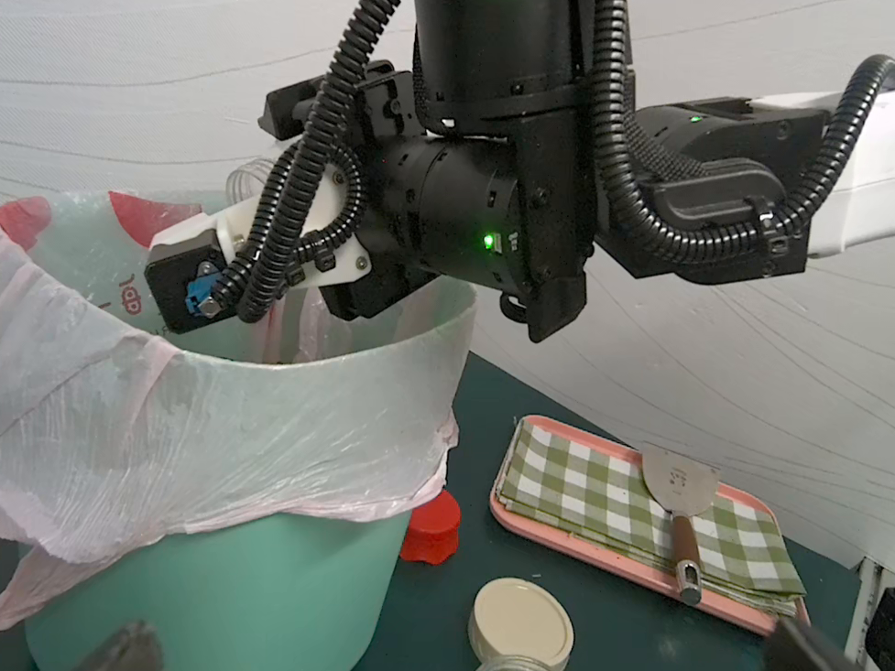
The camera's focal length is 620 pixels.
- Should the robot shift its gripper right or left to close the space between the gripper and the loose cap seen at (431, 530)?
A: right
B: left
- B
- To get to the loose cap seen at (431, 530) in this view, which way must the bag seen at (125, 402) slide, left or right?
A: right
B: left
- A
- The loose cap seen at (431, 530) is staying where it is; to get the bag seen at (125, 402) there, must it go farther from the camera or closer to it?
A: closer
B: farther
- B
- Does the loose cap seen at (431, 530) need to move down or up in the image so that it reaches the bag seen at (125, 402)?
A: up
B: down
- A
